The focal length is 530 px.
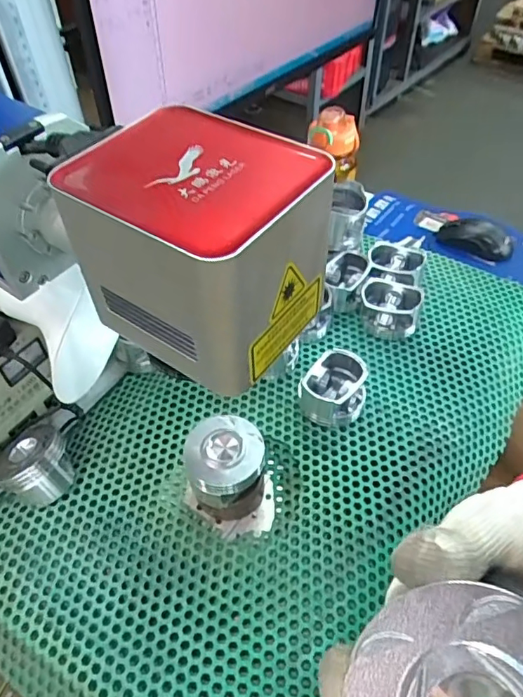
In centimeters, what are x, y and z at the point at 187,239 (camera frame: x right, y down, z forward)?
(-3.2, -4.8, 23.2)

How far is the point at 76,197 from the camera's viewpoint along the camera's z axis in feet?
0.820

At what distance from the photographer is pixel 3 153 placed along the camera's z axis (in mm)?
319

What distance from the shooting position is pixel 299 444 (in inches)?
22.72

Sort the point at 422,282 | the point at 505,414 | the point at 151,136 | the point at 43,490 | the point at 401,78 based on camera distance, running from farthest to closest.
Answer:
the point at 401,78
the point at 422,282
the point at 505,414
the point at 43,490
the point at 151,136

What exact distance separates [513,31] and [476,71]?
0.704ft

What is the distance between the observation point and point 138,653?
0.452 m

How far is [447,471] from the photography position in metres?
0.568

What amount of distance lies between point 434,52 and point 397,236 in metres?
2.076

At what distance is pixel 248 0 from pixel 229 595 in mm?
1041

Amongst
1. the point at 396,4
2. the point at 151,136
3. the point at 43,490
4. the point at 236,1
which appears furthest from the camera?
the point at 396,4

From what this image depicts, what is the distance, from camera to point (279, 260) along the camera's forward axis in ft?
0.857

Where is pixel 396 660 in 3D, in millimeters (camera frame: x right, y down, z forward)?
(41, 94, 161)

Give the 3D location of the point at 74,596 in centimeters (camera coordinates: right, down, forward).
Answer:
(-17.1, 22.5, 48.4)

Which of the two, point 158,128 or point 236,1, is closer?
point 158,128

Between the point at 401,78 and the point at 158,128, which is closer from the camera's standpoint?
the point at 158,128

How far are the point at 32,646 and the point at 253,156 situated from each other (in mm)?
449

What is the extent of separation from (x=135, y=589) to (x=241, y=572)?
9.7 centimetres

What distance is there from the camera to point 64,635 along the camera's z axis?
1.519 ft

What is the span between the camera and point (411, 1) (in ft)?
6.493

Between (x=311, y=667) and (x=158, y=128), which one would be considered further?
(x=311, y=667)

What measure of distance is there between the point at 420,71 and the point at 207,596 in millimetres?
2461

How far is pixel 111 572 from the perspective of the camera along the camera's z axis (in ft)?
1.632
